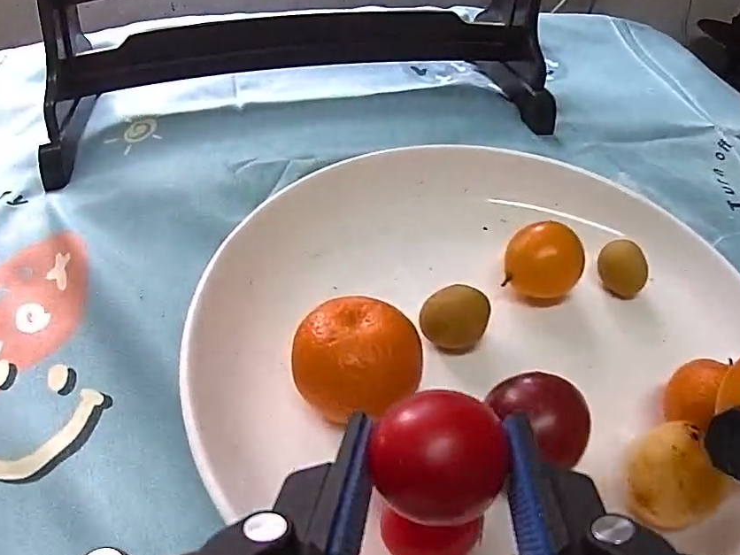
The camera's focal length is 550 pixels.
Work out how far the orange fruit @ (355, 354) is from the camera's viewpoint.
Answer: roughly 17.4 cm
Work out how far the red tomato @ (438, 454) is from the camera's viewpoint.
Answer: roughly 10.3 cm
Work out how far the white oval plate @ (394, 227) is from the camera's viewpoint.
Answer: roughly 26.7 cm
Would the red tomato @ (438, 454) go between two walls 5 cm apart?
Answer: yes
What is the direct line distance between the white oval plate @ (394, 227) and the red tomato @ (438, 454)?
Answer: roughly 17.7 cm
